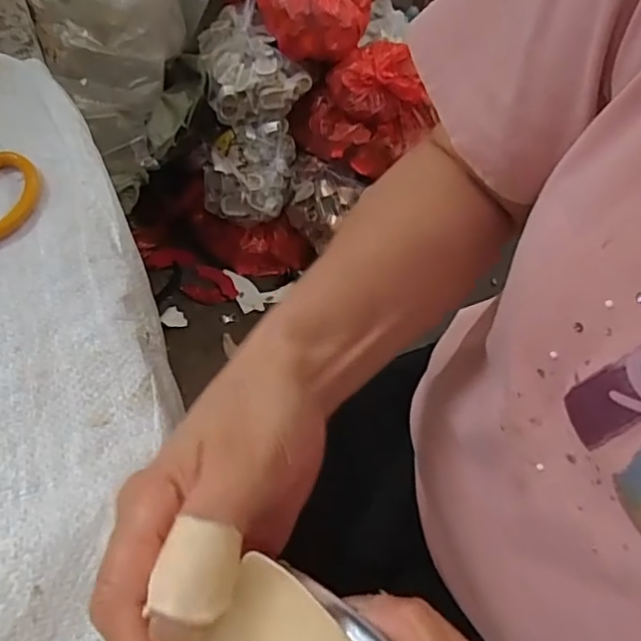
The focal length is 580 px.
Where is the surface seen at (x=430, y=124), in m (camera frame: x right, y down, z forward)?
(0.221, -0.404, 1.170)

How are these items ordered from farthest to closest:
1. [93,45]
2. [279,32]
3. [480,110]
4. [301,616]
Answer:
[279,32]
[93,45]
[480,110]
[301,616]

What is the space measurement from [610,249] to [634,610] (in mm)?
126

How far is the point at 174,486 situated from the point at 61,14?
2.993 ft

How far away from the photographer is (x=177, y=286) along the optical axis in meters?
1.21

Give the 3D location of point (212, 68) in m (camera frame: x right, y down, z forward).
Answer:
(-0.211, -0.494, 1.075)

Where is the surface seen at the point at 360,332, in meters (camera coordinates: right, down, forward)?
(0.017, 0.004, 0.267)

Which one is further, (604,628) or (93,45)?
(93,45)

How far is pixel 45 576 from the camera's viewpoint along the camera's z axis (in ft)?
0.80

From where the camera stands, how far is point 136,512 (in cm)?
18.4

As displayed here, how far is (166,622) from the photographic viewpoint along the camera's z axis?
15.8cm

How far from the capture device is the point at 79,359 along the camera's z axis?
0.30 m

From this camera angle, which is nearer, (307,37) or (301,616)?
(301,616)

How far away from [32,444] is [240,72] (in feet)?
3.12

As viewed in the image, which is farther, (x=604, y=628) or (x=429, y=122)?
(x=429, y=122)

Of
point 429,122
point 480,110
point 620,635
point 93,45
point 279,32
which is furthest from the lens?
point 429,122

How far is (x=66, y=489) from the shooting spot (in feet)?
0.87

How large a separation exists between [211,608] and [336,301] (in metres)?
0.14

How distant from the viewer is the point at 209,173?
3.722ft

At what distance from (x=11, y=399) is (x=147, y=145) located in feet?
2.71

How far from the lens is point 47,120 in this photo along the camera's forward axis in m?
0.40

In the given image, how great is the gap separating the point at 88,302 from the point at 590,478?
25.7 centimetres

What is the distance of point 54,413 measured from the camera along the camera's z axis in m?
0.29
